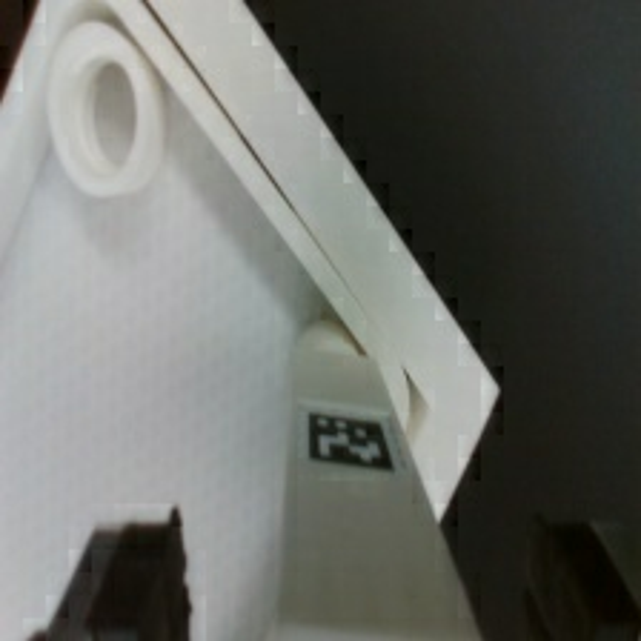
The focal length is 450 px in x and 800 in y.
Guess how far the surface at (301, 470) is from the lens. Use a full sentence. Relative to the camera, the surface at (301, 470) sits at a depth of 9.9 centimetres.
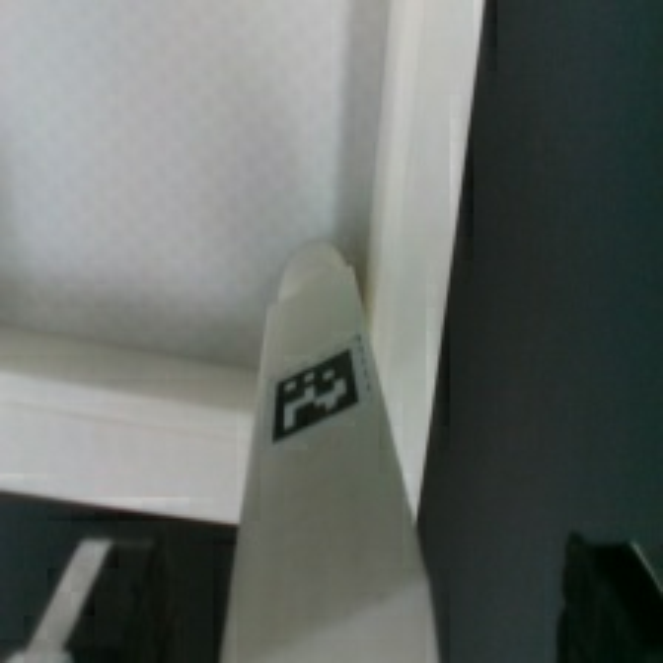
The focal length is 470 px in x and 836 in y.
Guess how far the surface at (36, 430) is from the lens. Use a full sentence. Relative to the camera, the surface at (36, 430) sits at a depth of 17.4 centimetres.
